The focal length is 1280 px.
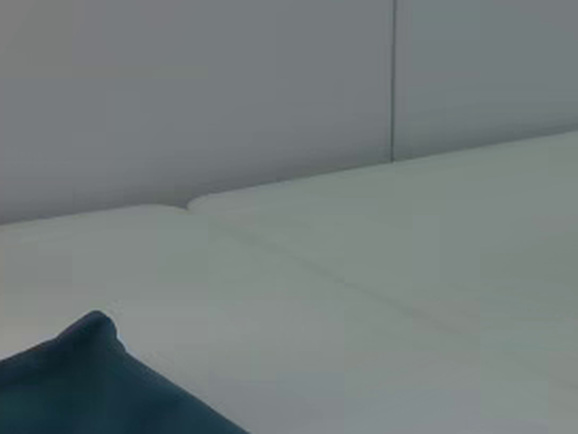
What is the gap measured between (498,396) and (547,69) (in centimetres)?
57.2

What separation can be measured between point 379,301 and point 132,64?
0.296m

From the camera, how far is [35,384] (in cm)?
57.8

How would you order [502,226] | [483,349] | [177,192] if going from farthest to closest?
[177,192], [502,226], [483,349]

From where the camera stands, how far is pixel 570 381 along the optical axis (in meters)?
0.591

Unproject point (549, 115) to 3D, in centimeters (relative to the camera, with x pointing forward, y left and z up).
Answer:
(110.9, -22.6, 8.8)

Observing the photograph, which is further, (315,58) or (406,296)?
(315,58)

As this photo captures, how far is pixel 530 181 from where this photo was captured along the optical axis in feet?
3.111

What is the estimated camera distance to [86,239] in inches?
32.52

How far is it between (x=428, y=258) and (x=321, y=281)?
7.8cm

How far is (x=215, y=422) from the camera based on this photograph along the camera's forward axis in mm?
539

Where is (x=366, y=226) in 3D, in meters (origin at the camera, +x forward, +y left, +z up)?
(0.844, -0.051, -0.006)

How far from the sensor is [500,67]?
106.8 cm

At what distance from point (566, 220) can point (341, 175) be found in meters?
0.200

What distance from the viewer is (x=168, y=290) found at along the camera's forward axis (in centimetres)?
72.6

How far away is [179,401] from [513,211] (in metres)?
0.381

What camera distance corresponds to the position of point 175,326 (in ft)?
2.194

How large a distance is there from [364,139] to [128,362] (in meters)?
0.467

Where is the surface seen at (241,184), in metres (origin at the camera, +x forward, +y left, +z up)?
(0.967, 0.036, 0.025)

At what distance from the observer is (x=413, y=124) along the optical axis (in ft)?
3.408

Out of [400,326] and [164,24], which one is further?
[164,24]

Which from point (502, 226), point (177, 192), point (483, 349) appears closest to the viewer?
point (483, 349)

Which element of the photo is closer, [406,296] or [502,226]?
[406,296]
